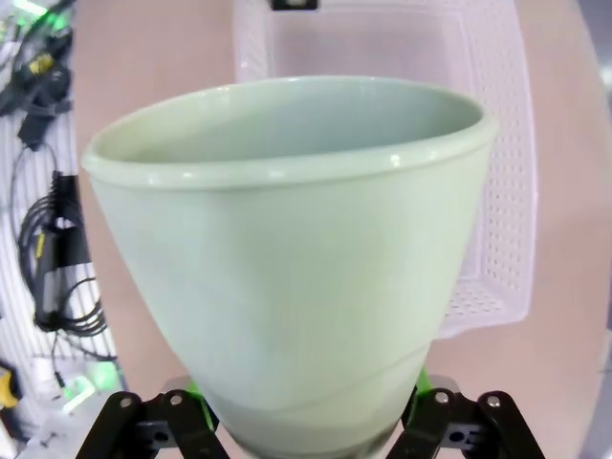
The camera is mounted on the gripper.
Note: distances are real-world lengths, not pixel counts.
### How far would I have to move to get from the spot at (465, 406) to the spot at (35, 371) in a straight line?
75.8 centimeters

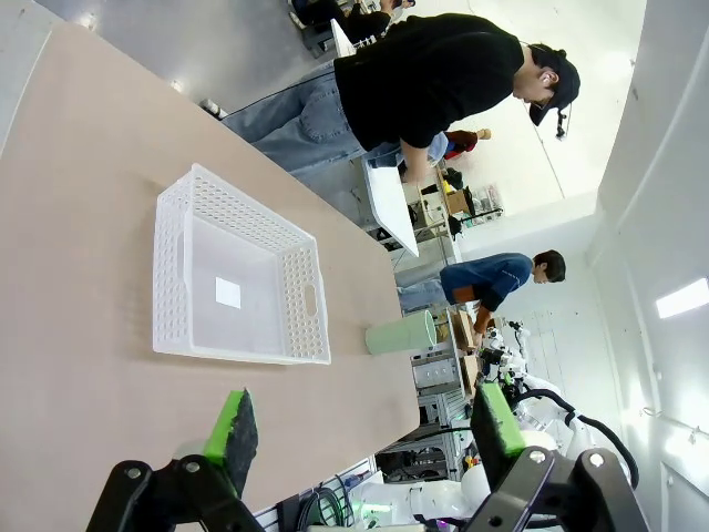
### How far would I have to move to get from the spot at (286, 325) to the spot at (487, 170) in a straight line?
428.8 centimeters

